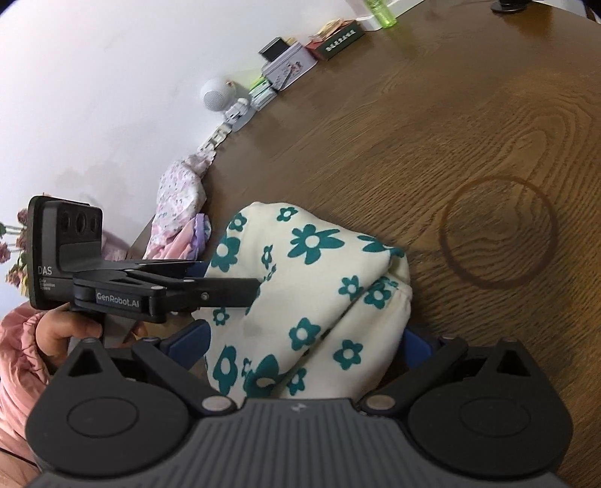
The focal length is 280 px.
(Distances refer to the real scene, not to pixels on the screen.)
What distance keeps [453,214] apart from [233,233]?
158 mm

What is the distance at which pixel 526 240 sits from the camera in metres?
0.121

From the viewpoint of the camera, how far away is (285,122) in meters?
0.421

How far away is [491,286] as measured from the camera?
12.8 centimetres

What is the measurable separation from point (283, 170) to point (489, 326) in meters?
0.289

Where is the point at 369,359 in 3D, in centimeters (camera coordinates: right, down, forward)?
(2.9, 4.3, 10.9)

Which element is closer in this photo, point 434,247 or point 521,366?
point 521,366

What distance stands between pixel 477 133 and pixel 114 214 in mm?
978

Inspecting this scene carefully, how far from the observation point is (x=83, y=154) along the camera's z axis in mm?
604

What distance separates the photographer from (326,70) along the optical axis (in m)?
0.431

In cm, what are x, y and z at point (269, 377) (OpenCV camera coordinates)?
(-1.4, 5.3, 11.5)

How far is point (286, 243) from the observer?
16.0 cm

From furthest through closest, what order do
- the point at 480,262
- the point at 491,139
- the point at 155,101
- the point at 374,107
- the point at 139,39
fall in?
the point at 155,101, the point at 139,39, the point at 374,107, the point at 491,139, the point at 480,262

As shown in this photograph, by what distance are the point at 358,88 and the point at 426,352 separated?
348 mm

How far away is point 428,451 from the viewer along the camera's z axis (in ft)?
0.124

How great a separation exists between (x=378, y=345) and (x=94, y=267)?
21.4 cm

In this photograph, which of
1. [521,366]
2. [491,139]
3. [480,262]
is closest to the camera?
[521,366]

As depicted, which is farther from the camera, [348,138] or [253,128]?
[253,128]

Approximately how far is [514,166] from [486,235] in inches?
2.28

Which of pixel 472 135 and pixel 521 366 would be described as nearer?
pixel 521 366

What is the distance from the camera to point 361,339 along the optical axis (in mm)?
113

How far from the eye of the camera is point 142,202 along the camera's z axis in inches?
30.55

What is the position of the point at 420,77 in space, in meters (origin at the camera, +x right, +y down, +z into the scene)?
(0.135, -0.200, 0.248)
